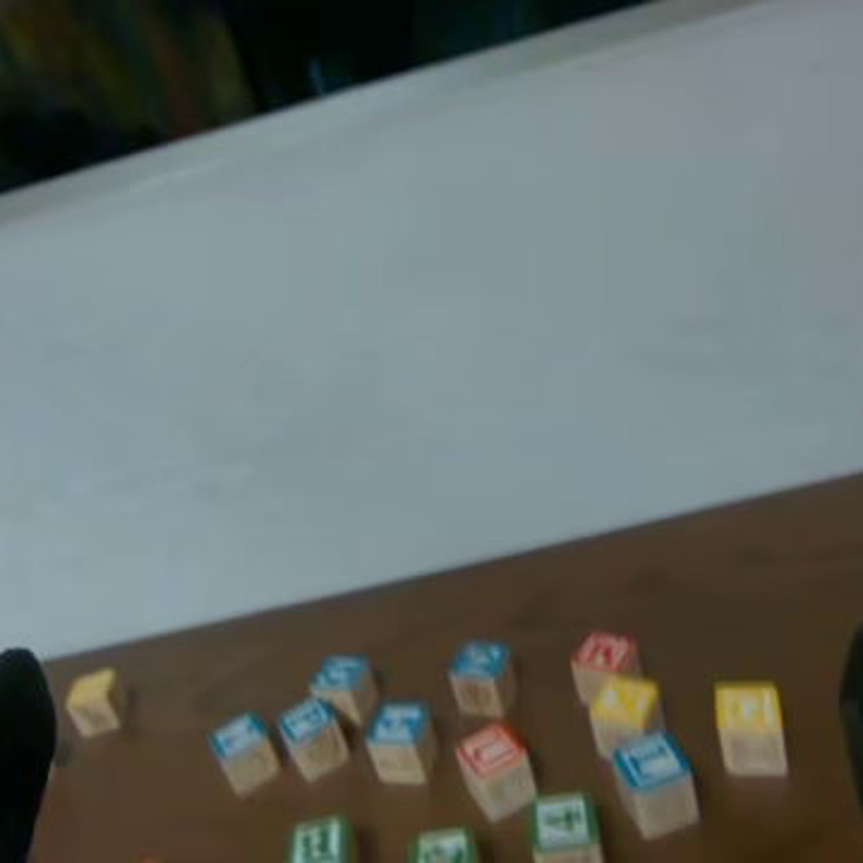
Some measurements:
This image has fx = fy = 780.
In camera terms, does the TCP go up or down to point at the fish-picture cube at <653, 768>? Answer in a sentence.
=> Going by the hand-eye camera, the hand must shift toward the fish-picture cube at <653, 768> down.
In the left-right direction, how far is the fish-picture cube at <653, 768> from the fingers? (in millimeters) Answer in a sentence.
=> In the left-right direction, the fish-picture cube at <653, 768> is displaced from the claw by 107 millimeters to the right.
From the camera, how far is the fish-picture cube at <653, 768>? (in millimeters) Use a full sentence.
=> The camera's distance to the fish-picture cube at <653, 768> comes out to 375 millimeters.
